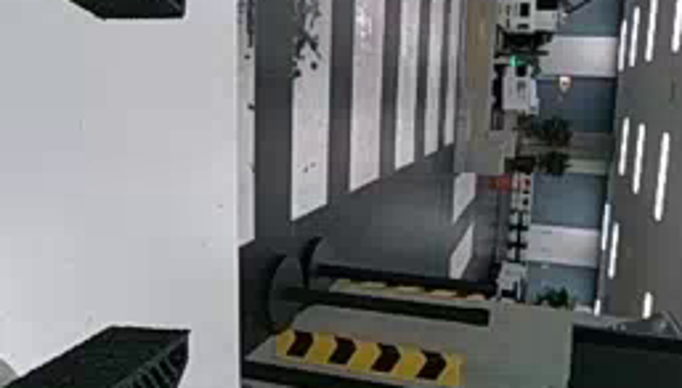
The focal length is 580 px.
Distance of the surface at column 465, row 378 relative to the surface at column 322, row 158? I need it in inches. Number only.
48.0
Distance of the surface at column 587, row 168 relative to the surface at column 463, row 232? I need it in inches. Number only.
242.9
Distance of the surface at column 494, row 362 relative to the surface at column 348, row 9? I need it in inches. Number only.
73.7
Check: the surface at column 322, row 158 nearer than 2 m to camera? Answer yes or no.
No.
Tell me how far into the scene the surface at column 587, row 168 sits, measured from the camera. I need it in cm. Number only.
1234.3
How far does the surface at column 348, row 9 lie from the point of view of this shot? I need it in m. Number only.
2.981
